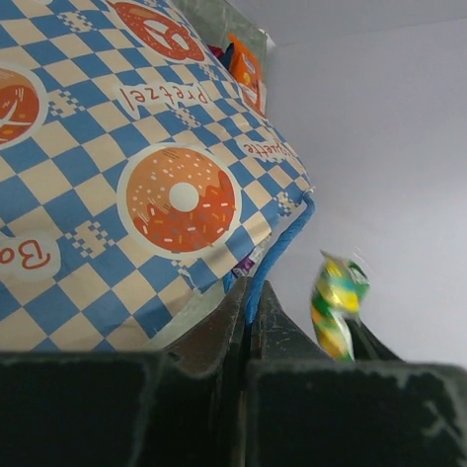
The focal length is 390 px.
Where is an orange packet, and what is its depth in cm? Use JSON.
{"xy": [245, 68], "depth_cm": 51.6}
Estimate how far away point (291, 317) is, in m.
0.949
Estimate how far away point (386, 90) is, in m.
0.772
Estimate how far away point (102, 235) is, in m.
0.144
